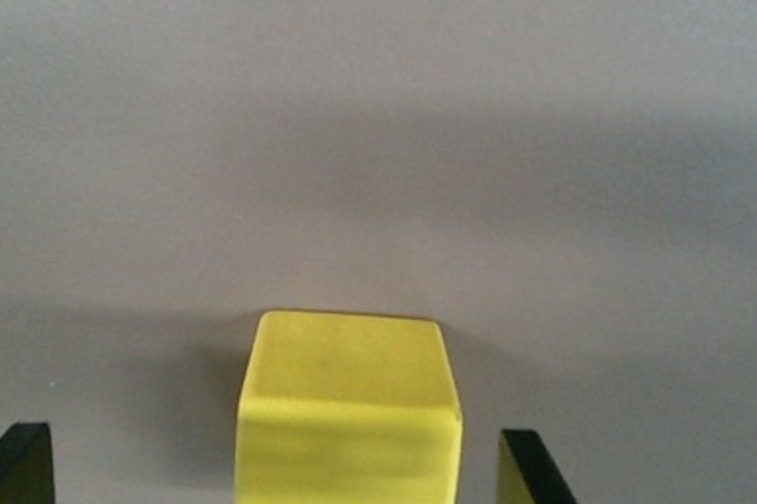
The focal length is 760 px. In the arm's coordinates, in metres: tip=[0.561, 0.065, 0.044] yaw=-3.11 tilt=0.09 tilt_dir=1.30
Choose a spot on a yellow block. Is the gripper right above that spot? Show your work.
Yellow block: at (352, 414)
Spot straight below the gripper: (282, 447)
Error right in the image ≈ 0.015 m
Error up in the image ≈ 0.009 m
Image right, in the arm's axes = (cos(yaw), sin(yaw)) = (cos(-3.11), sin(-3.11)) = (-1.000, -0.032)
Image up, in the arm's axes = (-sin(yaw), cos(yaw)) = (0.032, -1.000)
Move = error right × image right + error up × image up = 0.015 × (-1.000, -0.032) + 0.009 × (0.032, -1.000) = (-0.015, -0.009) m
Goal = tip + move = (0.561, 0.065) + (-0.015, -0.009) = (0.546, 0.056) m
Length of the move = √((-0.015)² + (-0.009)²) = 0.017 m
Lined up (within 0.02 m)? 0.017 < 0.02, so yes
